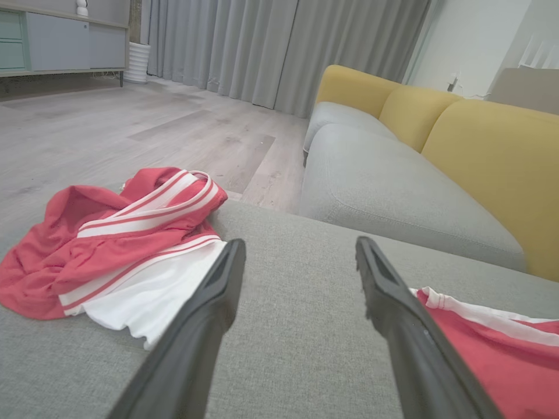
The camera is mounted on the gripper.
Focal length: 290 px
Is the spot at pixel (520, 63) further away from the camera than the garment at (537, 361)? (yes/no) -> Yes
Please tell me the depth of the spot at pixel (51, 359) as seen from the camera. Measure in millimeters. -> 194 millimeters
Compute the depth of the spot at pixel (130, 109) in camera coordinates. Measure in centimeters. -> 212.8 centimeters
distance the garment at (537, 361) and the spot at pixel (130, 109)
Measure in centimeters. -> 245.7 centimeters
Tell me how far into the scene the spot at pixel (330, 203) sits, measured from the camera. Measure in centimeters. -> 69.1 centimeters
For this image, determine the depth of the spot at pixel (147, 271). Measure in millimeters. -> 259 millimeters
